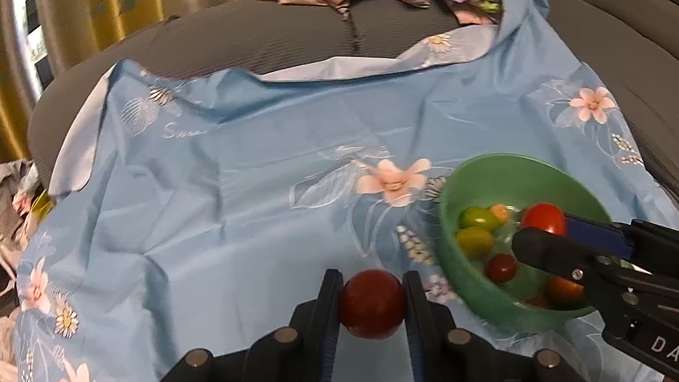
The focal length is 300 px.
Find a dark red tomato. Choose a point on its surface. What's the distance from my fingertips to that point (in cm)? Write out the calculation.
Where the fingertips would meet: at (375, 282), depth ≈ 13.1 cm
Dark red tomato: at (373, 303), depth ≈ 10.2 cm
Forward = object depth - fingertip depth = 10.2 - 13.1 = -2.9 cm
Right of the fingertips ≈ -0.1 cm
Down from the fingertips ≈ 0.0 cm
Straight-line distance = √(forward² + right² + down²) = √((-2.9)² + (-0.1)² + 0.0²) = 2.9 cm
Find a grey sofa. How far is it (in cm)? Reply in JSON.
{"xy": [287, 32], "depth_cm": 49.5}
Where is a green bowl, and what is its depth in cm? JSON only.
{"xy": [496, 178], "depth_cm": 33.5}
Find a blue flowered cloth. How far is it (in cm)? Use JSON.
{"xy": [258, 198], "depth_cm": 32.9}
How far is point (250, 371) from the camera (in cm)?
6.1
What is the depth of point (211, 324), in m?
0.25
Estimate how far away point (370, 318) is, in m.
0.10
